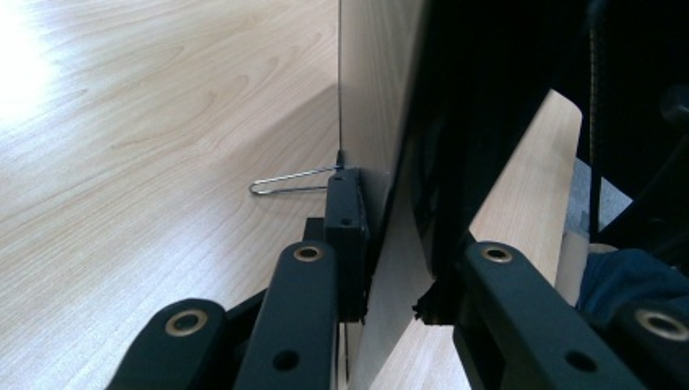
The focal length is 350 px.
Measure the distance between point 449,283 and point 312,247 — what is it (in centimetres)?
3.2

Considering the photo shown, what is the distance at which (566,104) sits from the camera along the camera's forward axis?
54.4 centimetres

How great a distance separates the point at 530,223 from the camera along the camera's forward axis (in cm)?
36.3

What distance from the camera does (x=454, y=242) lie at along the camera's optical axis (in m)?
0.068

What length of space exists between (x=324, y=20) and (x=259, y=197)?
28.8 cm

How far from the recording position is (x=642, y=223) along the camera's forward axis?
0.468 meters

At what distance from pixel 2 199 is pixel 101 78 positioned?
12.2 cm

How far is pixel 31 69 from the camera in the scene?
10.63 inches

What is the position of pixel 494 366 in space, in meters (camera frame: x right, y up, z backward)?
(0.029, -0.033, -0.068)

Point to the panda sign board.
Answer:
[382,122]

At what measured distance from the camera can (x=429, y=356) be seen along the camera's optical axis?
0.248 metres

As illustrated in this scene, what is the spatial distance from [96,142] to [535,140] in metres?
0.474

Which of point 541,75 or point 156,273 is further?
point 156,273

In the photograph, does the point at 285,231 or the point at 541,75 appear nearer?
the point at 541,75

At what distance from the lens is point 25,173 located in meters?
0.226

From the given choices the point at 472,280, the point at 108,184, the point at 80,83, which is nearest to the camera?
the point at 472,280

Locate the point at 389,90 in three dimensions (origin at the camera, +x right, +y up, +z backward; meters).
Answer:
(0.008, 0.019, -0.062)

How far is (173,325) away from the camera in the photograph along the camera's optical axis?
5.9 cm
